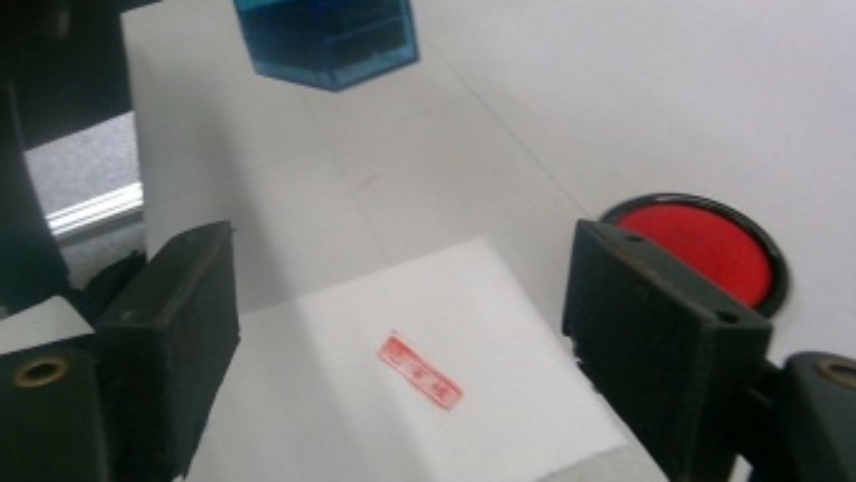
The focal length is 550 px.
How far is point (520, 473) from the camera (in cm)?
17.9
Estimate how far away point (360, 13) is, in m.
0.110
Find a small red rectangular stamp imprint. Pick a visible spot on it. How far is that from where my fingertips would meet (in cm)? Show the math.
Where the fingertips would meet: at (396, 259), depth ≈ 11.2 cm
Small red rectangular stamp imprint: at (420, 370), depth ≈ 20.9 cm
Forward = object depth - fingertip depth = 20.9 - 11.2 = 9.7 cm
Right of the fingertips ≈ 1.7 cm
Down from the fingertips ≈ 4.8 cm
Distance = sqrt(forward^2 + right^2 + down^2) = sqrt(9.7^2 + 1.7^2 + 4.8^2) = 11.0 cm
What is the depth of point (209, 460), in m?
0.197
